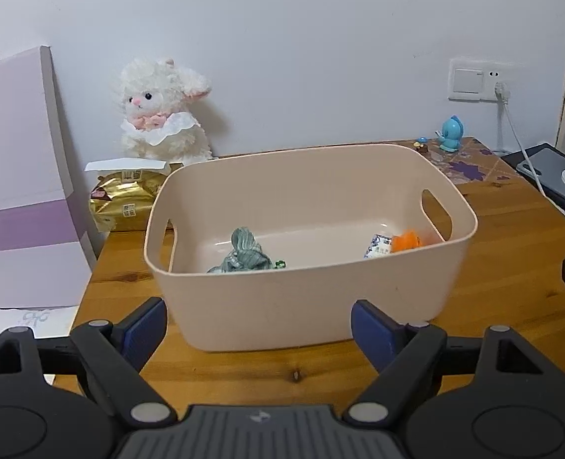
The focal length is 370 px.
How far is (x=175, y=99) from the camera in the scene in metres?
0.538

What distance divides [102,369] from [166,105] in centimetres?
53.0

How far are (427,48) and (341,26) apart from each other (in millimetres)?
182

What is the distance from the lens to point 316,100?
66.6 centimetres

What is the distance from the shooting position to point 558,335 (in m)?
0.309

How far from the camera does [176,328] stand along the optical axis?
36.8 centimetres

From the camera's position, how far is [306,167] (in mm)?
435

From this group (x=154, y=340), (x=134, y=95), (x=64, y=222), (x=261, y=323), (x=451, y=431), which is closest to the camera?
(x=451, y=431)

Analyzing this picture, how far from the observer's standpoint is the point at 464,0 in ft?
1.867

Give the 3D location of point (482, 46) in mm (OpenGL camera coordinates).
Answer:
(424, 374, -628)

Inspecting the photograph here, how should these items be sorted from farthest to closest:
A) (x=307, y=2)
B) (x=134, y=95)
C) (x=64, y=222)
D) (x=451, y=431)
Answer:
(x=64, y=222)
(x=307, y=2)
(x=134, y=95)
(x=451, y=431)

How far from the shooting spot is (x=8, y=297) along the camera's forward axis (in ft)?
2.233

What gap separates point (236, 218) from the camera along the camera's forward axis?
45.8 cm

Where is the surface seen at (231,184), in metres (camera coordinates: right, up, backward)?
(-0.060, 0.053, -0.433)

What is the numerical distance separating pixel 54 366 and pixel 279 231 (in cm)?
39.7

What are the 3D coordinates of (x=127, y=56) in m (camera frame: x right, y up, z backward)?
(-0.273, 0.306, -0.567)

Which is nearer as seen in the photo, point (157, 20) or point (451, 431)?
point (451, 431)

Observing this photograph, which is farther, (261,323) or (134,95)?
(134,95)

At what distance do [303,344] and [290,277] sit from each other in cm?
9.7

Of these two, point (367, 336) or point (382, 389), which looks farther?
point (367, 336)

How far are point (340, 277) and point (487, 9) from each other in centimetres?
69.1

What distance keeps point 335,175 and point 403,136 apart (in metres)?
0.365

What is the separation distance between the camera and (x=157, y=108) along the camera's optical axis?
0.530m
